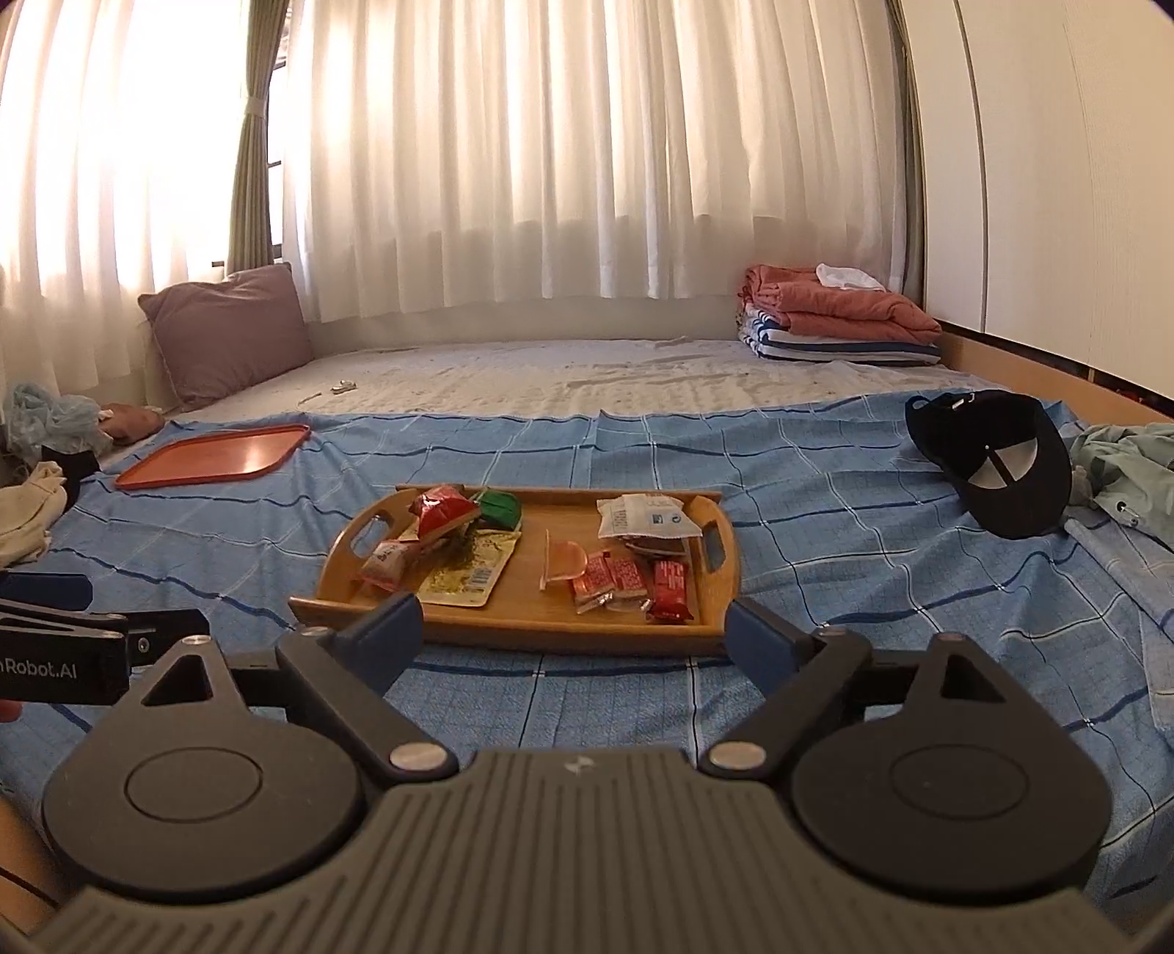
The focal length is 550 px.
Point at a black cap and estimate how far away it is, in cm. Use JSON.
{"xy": [996, 445], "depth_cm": 62.3}
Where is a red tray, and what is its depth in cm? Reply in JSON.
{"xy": [230, 455], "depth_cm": 82.6}
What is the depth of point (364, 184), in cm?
158.5
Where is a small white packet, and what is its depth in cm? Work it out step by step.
Pixel: (633, 514)
Endpoints: (602, 516), (687, 516)
Apparent size = 687 − 602 = 85 px
Actual size ≈ 7.9 cm
Distance = focal length × actual size / apparent size = 550 × 7.9 / 85 = 51.1 cm
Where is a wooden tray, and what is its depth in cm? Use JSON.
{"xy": [519, 617], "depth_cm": 41.7}
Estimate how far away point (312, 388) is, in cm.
132.7
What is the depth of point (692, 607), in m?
0.42
